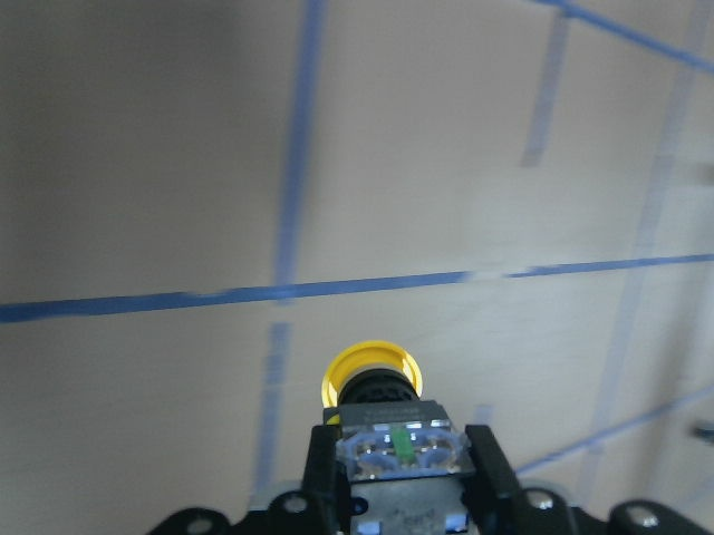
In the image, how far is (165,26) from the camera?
0.282m

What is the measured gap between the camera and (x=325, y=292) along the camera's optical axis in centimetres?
38.8

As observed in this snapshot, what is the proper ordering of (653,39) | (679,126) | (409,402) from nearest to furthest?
1. (409,402)
2. (653,39)
3. (679,126)

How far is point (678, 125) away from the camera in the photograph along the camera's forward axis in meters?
0.660

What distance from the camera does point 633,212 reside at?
0.642 metres

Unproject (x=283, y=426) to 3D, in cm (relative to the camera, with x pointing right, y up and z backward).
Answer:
(-5.9, -12.2, -39.4)

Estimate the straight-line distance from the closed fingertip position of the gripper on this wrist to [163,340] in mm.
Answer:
211

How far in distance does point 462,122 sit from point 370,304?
0.171m

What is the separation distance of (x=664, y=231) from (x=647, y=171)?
0.114 m

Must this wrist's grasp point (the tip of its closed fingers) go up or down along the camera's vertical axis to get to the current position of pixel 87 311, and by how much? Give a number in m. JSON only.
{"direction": "up", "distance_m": 0.033}

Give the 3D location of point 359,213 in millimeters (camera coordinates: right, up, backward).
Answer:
(-2, 40, -390)

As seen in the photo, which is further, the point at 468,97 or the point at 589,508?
the point at 589,508

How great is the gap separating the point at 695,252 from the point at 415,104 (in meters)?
0.620

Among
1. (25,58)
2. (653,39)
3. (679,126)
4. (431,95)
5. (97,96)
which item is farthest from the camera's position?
(679,126)

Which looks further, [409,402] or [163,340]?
[163,340]

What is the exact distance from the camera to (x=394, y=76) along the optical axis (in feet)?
1.249

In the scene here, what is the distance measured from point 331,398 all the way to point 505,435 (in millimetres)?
430

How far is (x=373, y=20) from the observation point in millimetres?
358

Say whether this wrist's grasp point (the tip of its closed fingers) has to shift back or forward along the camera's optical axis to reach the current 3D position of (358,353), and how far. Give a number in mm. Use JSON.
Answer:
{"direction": "forward", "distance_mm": 67}

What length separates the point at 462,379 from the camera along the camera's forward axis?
1.684 feet

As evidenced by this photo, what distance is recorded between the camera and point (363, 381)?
20.3 cm

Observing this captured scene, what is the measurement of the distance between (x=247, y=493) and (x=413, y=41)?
1.181 ft

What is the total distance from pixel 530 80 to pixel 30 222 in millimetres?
411

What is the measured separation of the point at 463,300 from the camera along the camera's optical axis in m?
0.486

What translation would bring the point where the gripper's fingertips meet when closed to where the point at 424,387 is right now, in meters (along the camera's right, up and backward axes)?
(0.047, -0.054, -0.321)

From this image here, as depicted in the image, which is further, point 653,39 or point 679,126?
point 679,126

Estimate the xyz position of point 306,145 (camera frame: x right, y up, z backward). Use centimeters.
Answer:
(-3.8, 8.2, -35.1)
